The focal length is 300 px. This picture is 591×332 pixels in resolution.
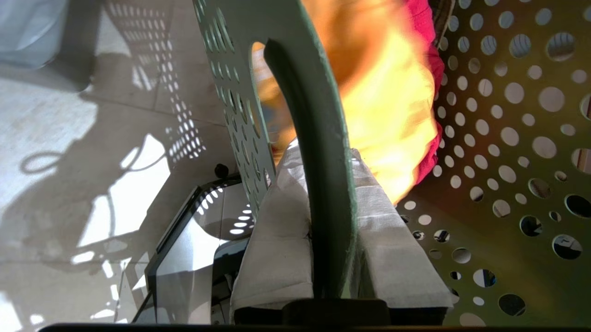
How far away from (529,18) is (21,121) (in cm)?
74.9

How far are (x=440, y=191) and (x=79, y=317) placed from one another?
2.432ft

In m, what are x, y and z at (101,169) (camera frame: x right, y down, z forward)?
(-0.401, 0.001, 0.615)

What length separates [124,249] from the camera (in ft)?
2.119

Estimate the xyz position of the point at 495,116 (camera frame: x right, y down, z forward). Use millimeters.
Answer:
(144, -38, 211)

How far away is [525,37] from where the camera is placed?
18.2 cm

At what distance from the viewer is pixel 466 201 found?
0.244m

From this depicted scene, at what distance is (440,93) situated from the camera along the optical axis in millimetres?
252

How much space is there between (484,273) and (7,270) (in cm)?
77.9

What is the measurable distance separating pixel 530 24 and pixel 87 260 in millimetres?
776

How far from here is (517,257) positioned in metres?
0.209

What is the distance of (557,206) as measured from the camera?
0.622 feet

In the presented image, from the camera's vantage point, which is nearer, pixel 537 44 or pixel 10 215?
pixel 537 44

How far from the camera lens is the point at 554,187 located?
18.6 centimetres

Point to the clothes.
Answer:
(388, 101)

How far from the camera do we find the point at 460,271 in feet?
0.784

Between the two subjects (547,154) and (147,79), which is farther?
(147,79)

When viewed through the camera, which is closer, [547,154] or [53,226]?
[547,154]
